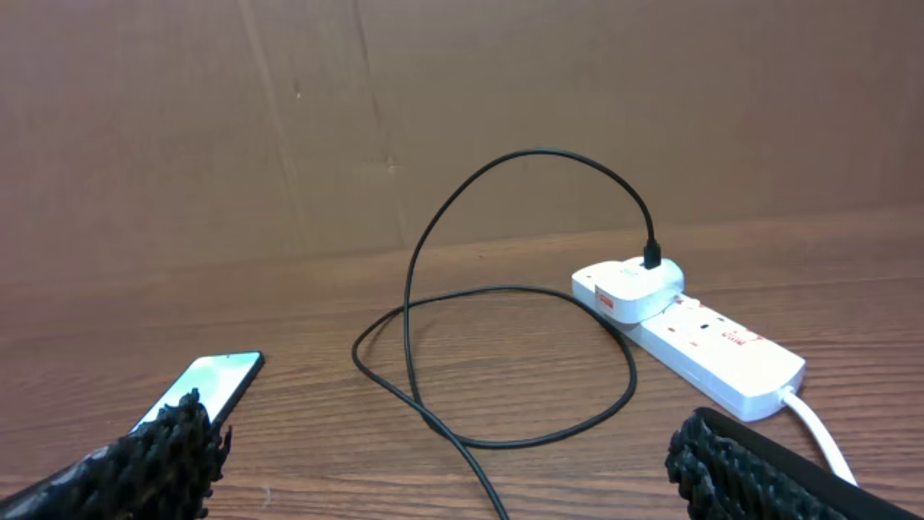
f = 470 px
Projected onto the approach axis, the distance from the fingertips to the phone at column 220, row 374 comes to 27.8 cm.
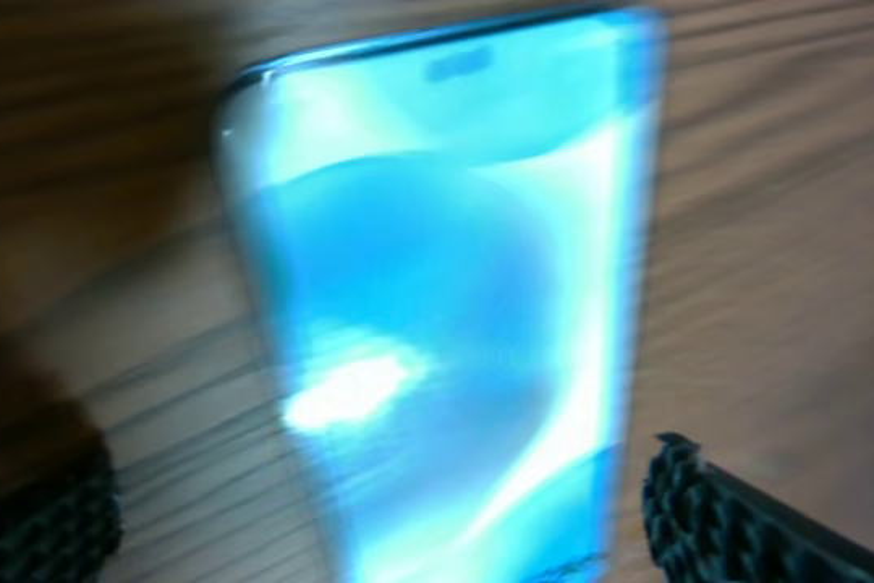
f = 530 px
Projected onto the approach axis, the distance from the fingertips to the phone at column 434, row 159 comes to 2.2 cm.
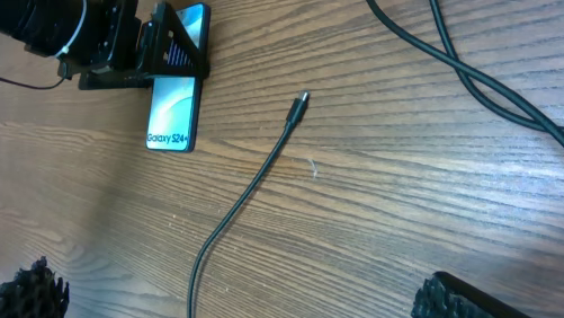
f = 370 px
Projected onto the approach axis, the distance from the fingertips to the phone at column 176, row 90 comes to 30.8 cm.
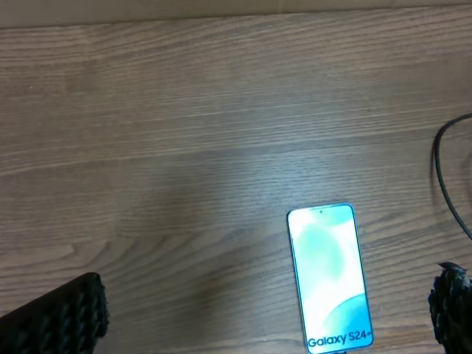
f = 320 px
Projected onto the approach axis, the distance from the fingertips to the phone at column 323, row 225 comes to 22.6 cm.
